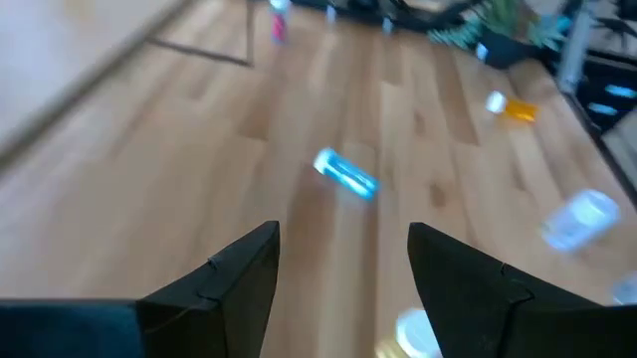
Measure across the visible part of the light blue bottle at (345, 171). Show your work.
True size ≈ 6.8 cm
Opposite edges: (317, 155), (375, 189)
Size in pixels = sqrt((375 - 317)^2 + (189 - 155)^2) = 67 px
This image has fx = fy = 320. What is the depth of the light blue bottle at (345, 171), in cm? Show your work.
Distance from the camera = focal length * true size / size in pixels = 320 * 6.8 / 67 = 32.5 cm
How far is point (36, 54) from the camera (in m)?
0.396
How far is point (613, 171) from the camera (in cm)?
43.0
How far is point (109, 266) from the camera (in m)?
0.245
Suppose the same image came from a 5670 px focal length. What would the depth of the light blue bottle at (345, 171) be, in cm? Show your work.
Distance from the camera = focal length * true size / size in pixels = 5670 * 6.8 / 67 = 575.5 cm
